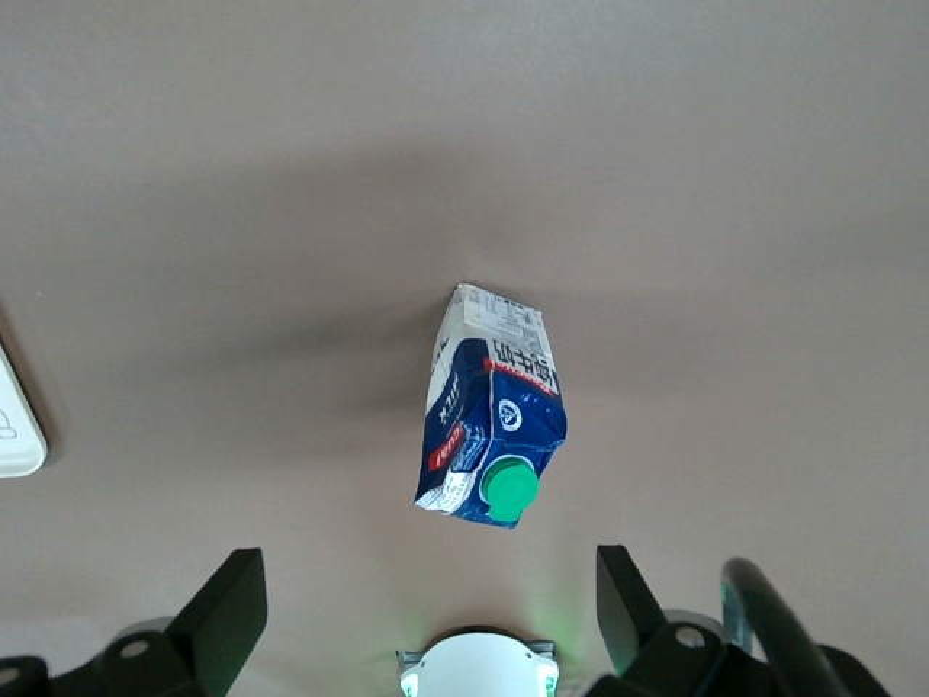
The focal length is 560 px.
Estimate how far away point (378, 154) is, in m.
0.425
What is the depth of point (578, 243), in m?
0.456
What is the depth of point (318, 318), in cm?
48.2
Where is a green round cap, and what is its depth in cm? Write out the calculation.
Location: (511, 482)
Edge pixels: (510, 456), (510, 522)
Size in the image = 522 - 456 = 66 px
Real size ~ 3.8 cm
Distance = focal length * real size / size in the image = 560 * 3.8 / 66 = 32.2 cm
